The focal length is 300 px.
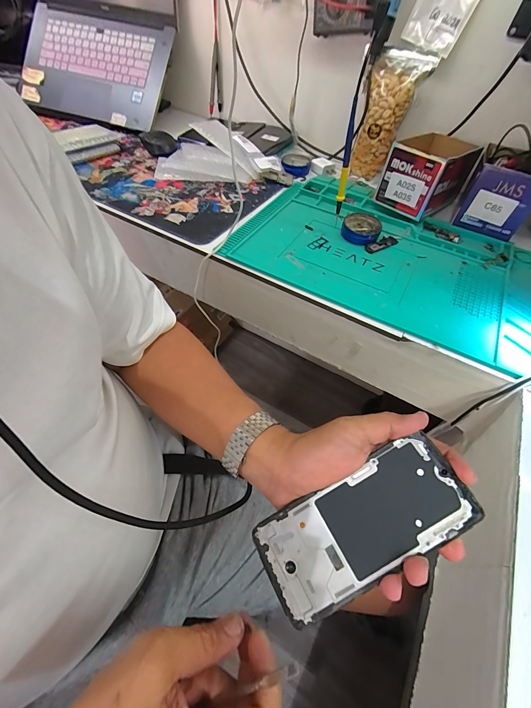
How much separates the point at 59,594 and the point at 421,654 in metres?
0.322

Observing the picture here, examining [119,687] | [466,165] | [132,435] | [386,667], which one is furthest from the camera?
[386,667]

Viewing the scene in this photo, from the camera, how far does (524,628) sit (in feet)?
0.713

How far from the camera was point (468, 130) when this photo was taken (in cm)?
54.1

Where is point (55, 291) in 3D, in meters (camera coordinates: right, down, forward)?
(-0.136, -0.041, 0.198)

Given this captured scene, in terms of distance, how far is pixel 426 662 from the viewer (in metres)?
0.279

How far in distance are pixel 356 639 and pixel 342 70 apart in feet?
4.198

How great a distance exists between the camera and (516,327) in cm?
40.0

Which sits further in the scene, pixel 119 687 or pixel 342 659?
pixel 342 659

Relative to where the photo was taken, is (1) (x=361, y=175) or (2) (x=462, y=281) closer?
(2) (x=462, y=281)

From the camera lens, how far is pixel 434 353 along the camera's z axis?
0.374 metres

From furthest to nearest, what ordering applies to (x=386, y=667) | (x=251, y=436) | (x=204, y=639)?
(x=386, y=667)
(x=251, y=436)
(x=204, y=639)

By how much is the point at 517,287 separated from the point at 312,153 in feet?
1.649

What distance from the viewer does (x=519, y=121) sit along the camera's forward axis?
19.40 inches

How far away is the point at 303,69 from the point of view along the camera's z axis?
0.659 meters

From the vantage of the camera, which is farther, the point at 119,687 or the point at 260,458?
the point at 260,458

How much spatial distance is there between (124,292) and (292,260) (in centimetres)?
25.6

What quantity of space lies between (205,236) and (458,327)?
0.381 meters

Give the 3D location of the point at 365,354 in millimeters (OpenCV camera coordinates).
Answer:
(142, 0, 431)

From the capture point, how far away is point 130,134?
0.685m

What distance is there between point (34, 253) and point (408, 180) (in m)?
0.538

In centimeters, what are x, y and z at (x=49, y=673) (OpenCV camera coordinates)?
(-16.5, 24.4, 23.2)

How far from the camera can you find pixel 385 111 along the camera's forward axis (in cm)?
53.5
